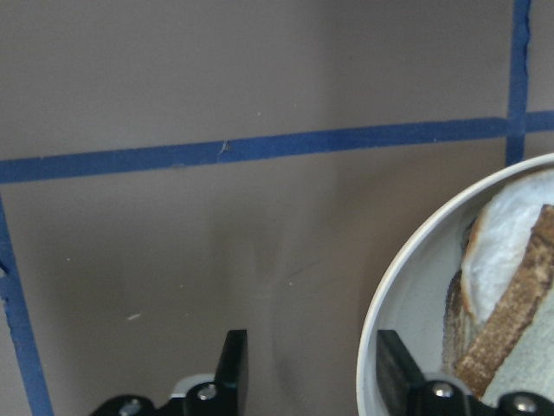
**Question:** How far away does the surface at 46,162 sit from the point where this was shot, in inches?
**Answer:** 6.6

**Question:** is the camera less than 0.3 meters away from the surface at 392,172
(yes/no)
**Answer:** Yes

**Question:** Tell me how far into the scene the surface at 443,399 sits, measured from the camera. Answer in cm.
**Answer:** 10.6

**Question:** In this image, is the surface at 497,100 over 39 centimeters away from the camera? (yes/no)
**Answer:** No

